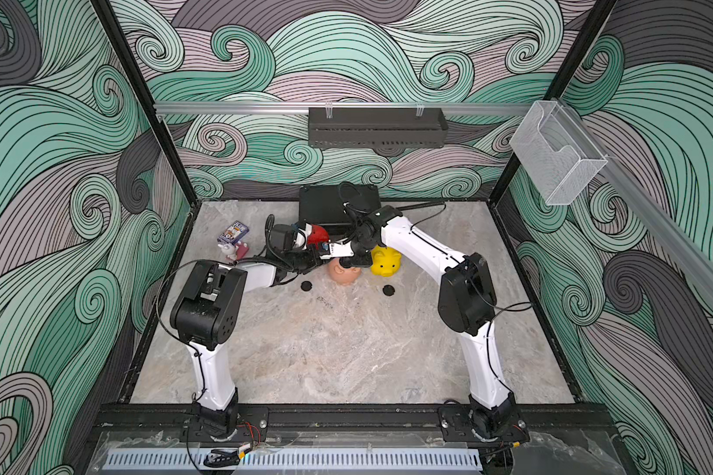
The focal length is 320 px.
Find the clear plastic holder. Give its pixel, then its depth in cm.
(546, 145), 84.1 cm
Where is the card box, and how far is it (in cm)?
(233, 234), 110.5 cm
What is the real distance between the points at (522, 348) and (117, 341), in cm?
109.3
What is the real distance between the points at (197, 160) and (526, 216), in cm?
118.3
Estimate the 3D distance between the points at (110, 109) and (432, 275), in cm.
88.5
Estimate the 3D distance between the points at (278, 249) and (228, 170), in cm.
51.1
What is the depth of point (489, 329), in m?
0.595
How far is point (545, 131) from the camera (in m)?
0.959
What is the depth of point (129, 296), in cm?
89.5
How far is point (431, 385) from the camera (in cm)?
81.0
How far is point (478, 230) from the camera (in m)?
1.161
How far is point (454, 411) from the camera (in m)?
0.761
